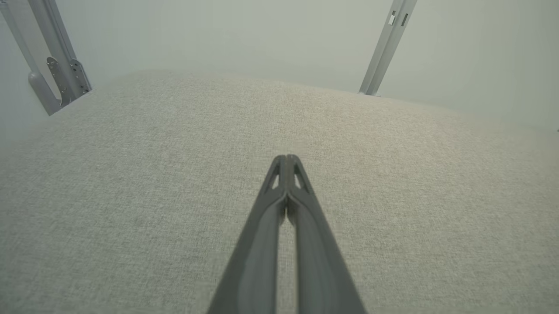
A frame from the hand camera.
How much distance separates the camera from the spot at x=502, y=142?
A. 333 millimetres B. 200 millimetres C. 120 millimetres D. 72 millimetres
A. 333 millimetres
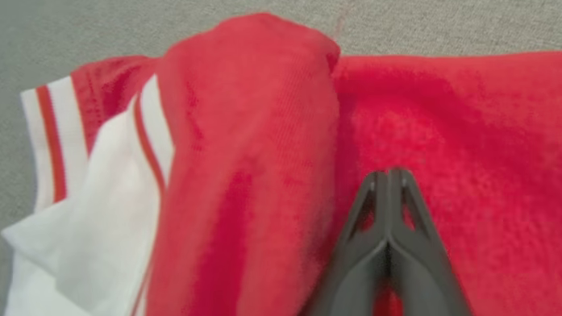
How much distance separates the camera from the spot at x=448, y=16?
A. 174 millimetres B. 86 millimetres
A. 174 millimetres
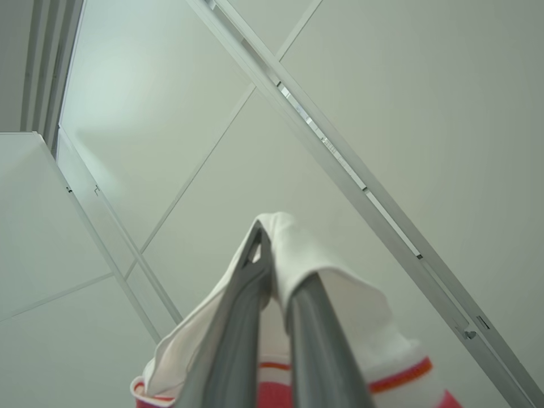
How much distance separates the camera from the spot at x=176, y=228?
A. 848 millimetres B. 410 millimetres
A. 848 millimetres
